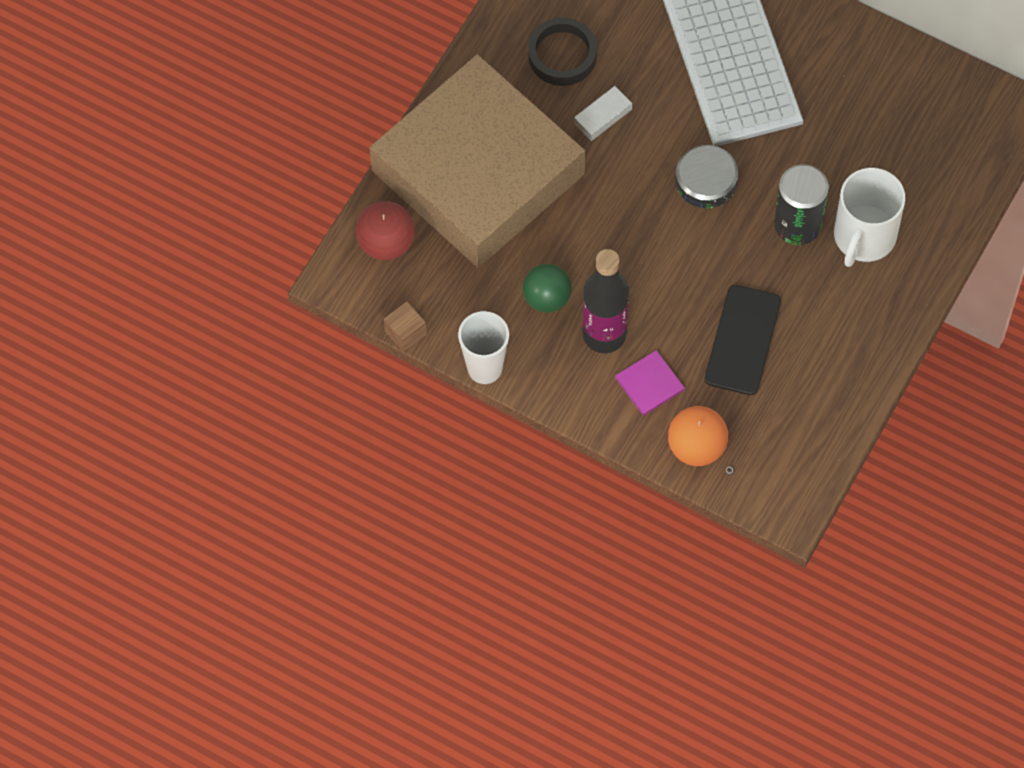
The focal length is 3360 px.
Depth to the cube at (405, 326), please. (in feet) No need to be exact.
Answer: approx. 15 ft
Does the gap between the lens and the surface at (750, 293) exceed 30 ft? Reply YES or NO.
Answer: NO
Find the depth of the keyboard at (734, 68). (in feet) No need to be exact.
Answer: approx. 15 ft
